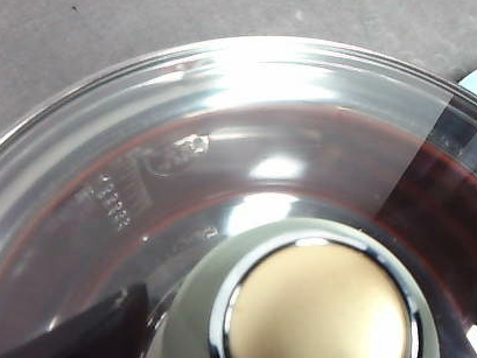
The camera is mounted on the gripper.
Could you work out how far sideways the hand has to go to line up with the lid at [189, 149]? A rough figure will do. left: 47 millimetres
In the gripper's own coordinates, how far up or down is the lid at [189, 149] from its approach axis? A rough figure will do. up: 16 millimetres
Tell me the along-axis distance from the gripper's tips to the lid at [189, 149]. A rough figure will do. roughly 80 millimetres
